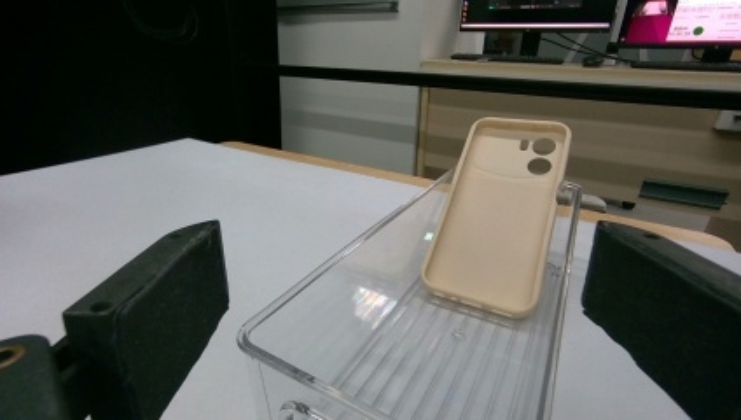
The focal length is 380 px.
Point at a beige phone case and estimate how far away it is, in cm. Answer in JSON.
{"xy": [484, 261], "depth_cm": 27.5}
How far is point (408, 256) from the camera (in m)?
0.27
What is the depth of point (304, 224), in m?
0.38
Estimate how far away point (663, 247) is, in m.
0.07
